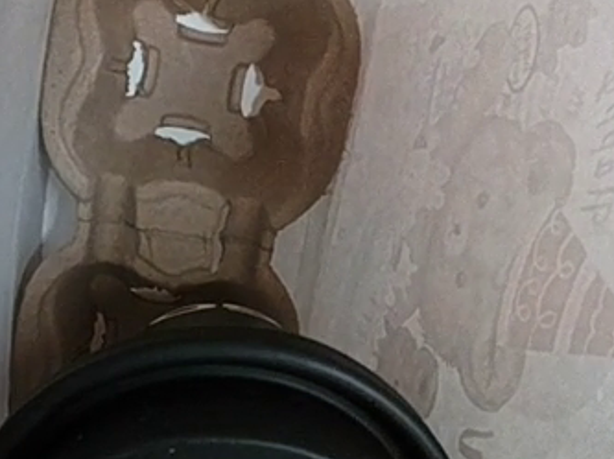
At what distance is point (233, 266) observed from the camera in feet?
0.69

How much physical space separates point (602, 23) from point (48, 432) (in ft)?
0.43

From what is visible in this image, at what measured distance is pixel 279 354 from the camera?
0.09 m

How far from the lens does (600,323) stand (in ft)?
0.36

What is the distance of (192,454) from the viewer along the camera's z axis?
74 mm

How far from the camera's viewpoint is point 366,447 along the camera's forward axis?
3.32 inches

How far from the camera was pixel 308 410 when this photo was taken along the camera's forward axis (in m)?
0.09

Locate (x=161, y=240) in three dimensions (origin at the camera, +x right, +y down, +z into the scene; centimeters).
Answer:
(-4.8, 0.4, 20.5)

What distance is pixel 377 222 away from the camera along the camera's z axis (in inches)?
7.46

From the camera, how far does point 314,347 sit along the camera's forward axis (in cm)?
9.3

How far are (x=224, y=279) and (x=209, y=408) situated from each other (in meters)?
0.13

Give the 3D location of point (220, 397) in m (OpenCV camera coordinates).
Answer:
(-0.012, 0.023, 0.083)

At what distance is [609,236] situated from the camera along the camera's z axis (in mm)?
113

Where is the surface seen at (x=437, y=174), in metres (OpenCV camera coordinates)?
(0.035, -0.015, 0.166)
